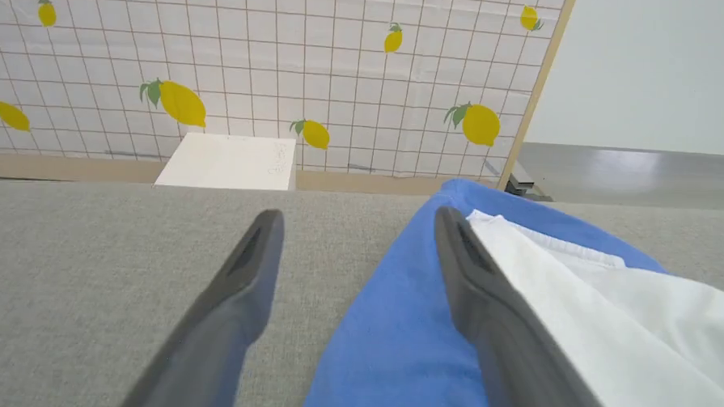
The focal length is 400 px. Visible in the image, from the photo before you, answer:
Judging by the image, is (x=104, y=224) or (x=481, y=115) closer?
(x=104, y=224)

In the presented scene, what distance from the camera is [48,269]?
218 mm

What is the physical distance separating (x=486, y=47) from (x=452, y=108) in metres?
0.13

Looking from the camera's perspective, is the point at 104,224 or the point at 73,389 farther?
the point at 104,224

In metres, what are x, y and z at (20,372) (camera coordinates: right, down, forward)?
(-0.154, 0.077, 0.167)

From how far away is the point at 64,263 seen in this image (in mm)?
223

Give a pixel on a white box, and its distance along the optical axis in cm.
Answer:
(228, 161), 71.7 cm

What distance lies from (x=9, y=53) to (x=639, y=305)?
948 millimetres

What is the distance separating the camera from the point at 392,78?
2.429 ft

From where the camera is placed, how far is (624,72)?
3.196 ft

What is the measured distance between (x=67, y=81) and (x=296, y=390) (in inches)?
31.26

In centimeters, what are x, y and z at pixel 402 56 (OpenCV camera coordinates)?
(7.3, -27.0, 71.7)

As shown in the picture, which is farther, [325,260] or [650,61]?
[650,61]

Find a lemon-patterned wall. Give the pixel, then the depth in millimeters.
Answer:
(231,21), 656 millimeters

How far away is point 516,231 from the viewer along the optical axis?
24.8cm

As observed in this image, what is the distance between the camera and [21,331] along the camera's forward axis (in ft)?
0.60

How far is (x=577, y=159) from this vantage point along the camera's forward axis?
1135mm

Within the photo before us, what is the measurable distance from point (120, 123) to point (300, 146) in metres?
0.36

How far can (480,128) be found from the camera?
81.9cm
